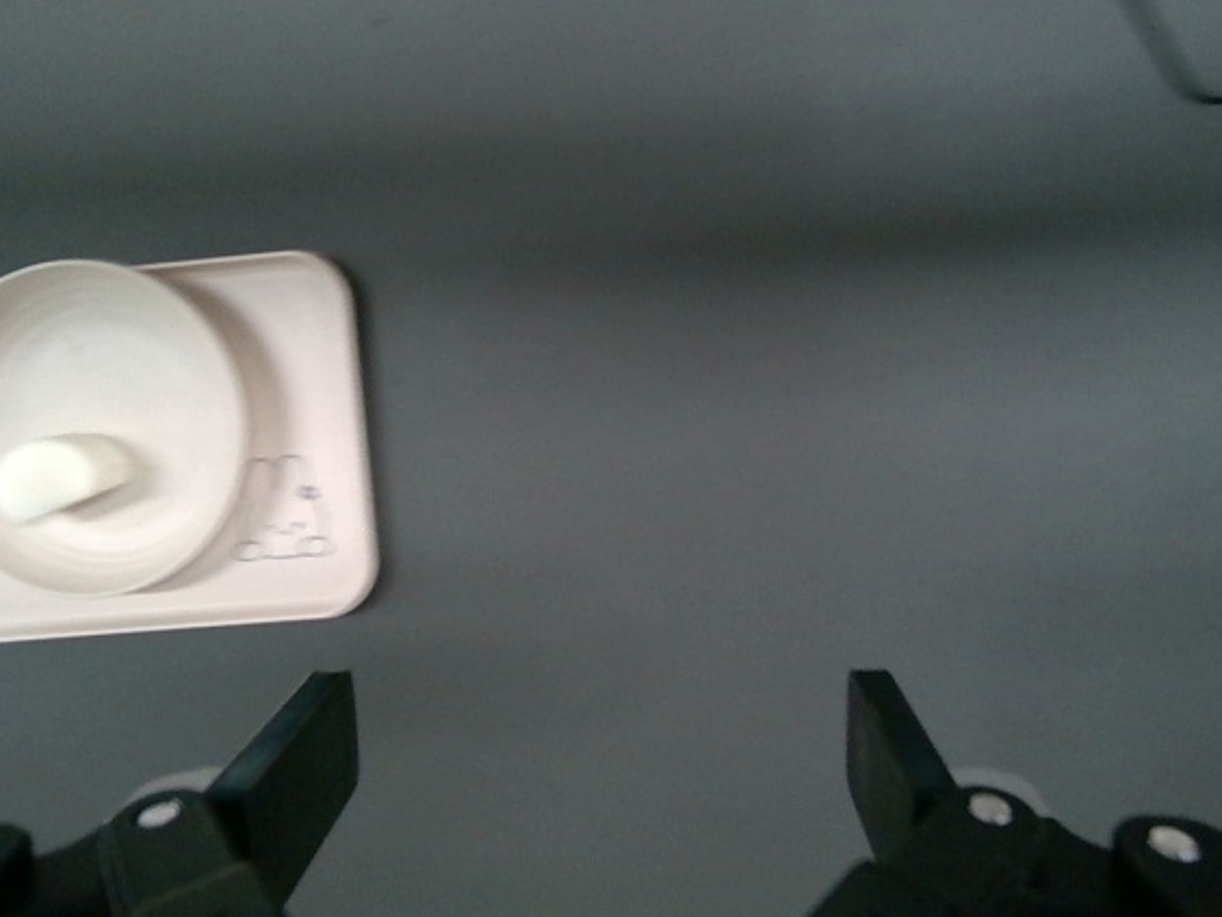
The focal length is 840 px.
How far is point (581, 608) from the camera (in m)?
0.51
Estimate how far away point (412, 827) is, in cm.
52.2
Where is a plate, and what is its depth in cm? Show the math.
Pixel: (74, 345)
Endpoints: (95, 263), (95, 592)
Size in pixels = 592 − 263 = 329 px
True size ≈ 20.3 cm
Depth = focal length × true size ÷ size in pixels = 840 × 20.3 ÷ 329 = 51.8 cm
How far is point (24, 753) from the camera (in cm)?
52.7
